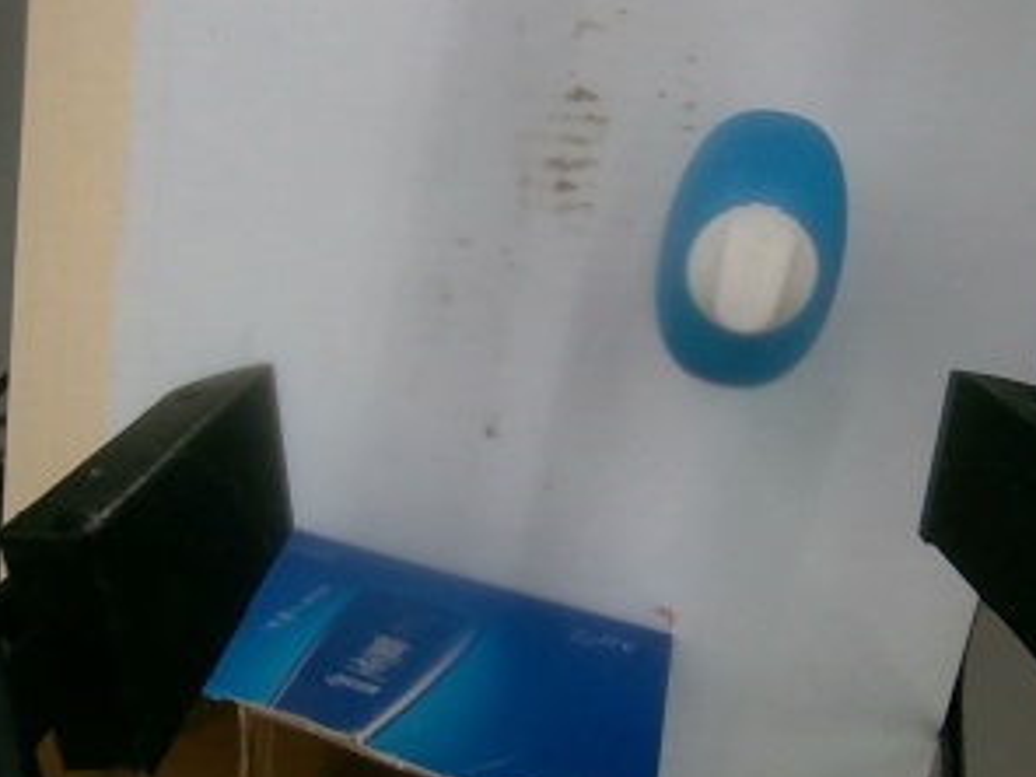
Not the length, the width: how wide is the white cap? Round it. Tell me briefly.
Approximately 3 centimetres.

